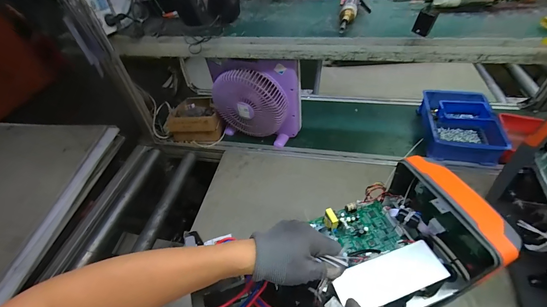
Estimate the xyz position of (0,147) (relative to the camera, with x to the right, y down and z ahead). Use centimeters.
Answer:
(-103.5, -2.2, 98.8)

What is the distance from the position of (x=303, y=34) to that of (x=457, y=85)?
0.885m

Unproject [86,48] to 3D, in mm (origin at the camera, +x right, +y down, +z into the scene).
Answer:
(-414, -233, 578)

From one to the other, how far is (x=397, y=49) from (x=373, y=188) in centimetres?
37.3

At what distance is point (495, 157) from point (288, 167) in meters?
0.649

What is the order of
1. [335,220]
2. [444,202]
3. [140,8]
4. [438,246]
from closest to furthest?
[444,202]
[335,220]
[438,246]
[140,8]

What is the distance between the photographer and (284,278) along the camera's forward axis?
0.295m

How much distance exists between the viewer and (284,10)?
0.820 meters

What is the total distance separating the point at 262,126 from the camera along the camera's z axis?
2.918 feet

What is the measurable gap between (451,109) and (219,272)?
3.213 ft

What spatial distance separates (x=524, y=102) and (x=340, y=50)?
0.852 metres

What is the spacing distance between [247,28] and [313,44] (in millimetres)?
197

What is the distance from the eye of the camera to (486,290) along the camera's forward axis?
0.610 m

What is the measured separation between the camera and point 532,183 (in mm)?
594

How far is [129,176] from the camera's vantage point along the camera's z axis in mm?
959

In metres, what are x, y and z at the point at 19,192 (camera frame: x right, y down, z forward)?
(-0.795, 0.123, 0.814)

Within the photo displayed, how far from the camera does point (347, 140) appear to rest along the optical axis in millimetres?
1004

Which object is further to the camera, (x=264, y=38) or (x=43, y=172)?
(x=43, y=172)

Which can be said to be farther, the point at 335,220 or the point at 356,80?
the point at 356,80

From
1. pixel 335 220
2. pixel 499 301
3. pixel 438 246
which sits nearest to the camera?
pixel 335 220

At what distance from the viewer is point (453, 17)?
67.9cm

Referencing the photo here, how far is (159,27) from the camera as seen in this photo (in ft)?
2.568

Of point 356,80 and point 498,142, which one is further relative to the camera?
point 356,80
